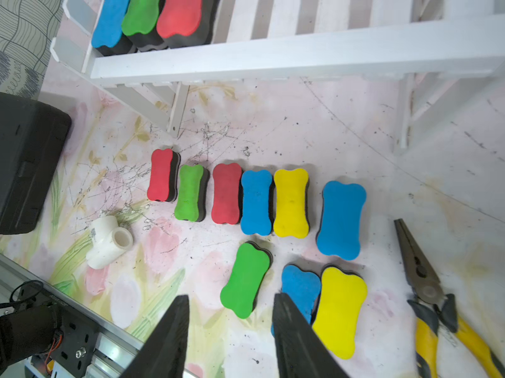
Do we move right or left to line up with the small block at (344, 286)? right
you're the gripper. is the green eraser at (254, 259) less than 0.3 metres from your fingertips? Yes.
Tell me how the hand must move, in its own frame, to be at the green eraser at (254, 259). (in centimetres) right 2.6, down 8.6, forward 11.4
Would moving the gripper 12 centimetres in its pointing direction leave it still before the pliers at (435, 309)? No.
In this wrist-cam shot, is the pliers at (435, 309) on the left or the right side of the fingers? right
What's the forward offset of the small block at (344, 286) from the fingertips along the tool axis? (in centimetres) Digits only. 7.8
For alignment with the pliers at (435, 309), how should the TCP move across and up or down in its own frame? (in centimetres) right 17.7, down 8.4
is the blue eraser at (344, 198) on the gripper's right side Yes.
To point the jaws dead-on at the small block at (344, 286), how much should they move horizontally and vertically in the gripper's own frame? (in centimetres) right 10.9, down 8.3
